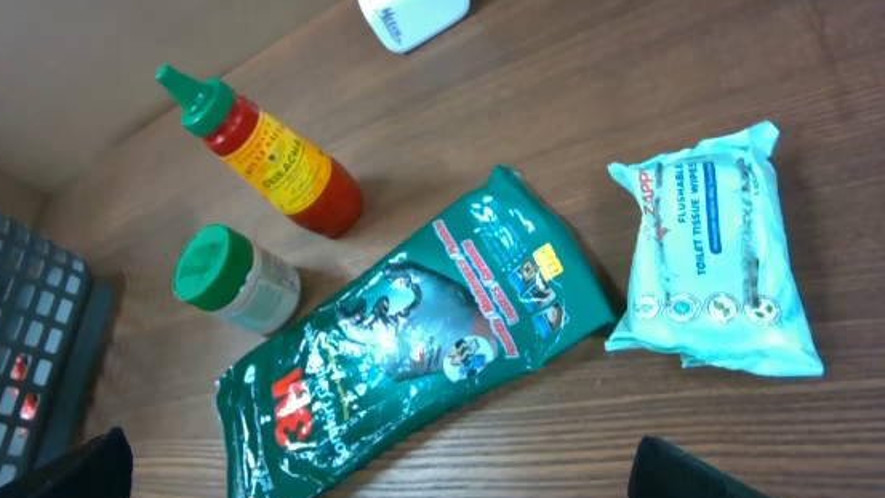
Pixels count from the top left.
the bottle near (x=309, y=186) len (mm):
179
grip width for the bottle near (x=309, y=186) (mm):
46
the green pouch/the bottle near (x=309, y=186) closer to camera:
green pouch
